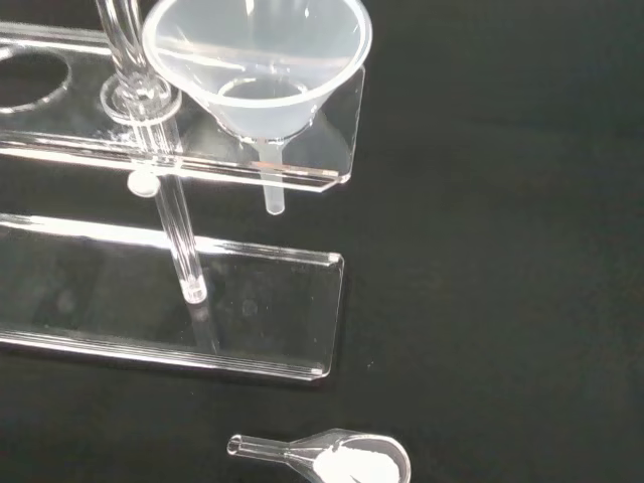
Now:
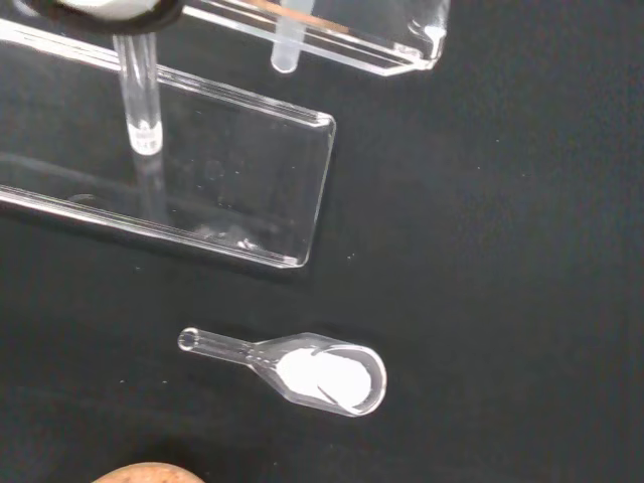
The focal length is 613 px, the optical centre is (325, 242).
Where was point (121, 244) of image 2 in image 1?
[179, 374]
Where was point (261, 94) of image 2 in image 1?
[282, 246]
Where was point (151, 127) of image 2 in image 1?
[196, 278]
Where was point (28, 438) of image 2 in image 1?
out of view
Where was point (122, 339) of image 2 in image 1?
[182, 452]
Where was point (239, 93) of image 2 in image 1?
[265, 248]
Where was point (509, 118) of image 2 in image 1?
[492, 236]
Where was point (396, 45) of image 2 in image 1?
[324, 171]
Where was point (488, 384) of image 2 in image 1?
[510, 464]
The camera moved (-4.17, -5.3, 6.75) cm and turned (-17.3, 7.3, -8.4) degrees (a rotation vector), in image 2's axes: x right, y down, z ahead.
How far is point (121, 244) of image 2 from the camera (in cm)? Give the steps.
In image 1: (179, 374)
Lens distortion: small
Without the rotation = (179, 374) rotated by (17.3, -7.3, 8.4) degrees = (91, 159)
Shift in y = 159 - 244 = -85 px
Pixels from centre = 159 - 242 = -83 px
Depth = (focal length × move down - pixels from centre × move ahead) / shift = (613 × (-5.3) - (-83) × 6.75) / (-85) = (-3248.9 - (-560.25)) / (-85) = -2688.65 / (-85) = 31.6 cm
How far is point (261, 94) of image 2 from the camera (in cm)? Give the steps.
In image 1: (282, 246)
Lens distortion: small
Without the rotation = (282, 246) rotated by (17.3, -7.3, 8.4) degrees = (212, 41)
Shift in y = 41 - 94 = -53 px
Pixels from centre = 41 - 242 = -201 px
Depth = (focal length × move down - pixels from centre × move ahead) / shift = (613 × (-5.3) - (-201) × 6.75) / (-53) = (-3248.9 - (-1356.75)) / (-53) = -1892.15 / (-53) = 35.7 cm
